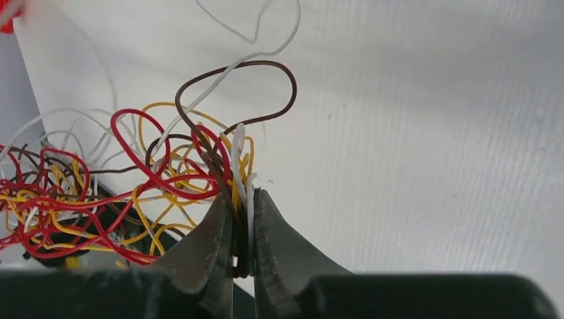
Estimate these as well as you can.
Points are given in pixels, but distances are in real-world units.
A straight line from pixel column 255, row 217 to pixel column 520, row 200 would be 0.186 m long.
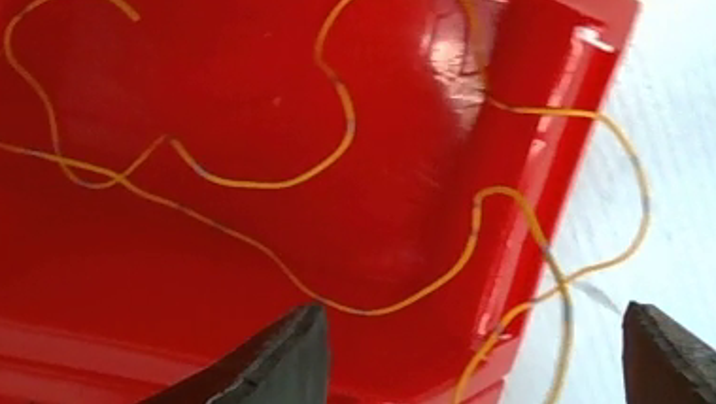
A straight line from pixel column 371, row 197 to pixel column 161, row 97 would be 0.069 m long.
